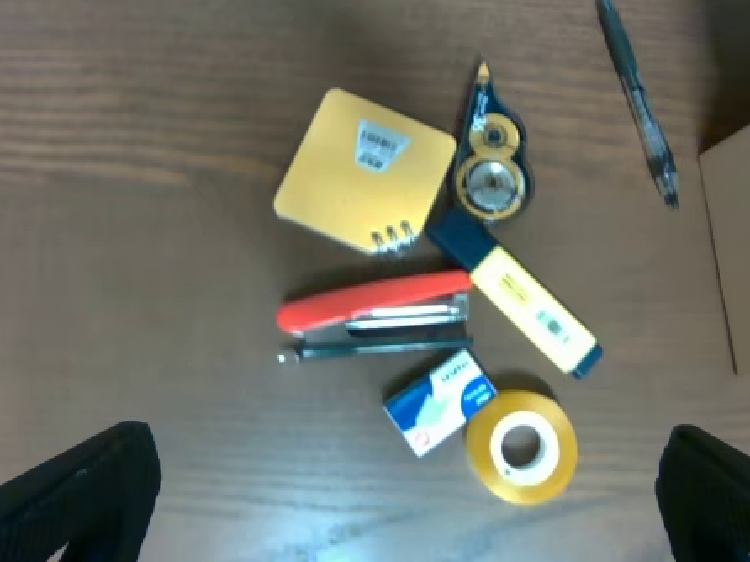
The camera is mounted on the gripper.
how wide the tape roll located at (532, 483) is? A rough figure will do.
Something like 6 cm.
How long is the yellow highlighter in reality? A rough figure will do.
Roughly 11 cm at its longest.
Check whether the width of the yellow highlighter is under 1 cm. Write 1 for yes and 0 for no.
0
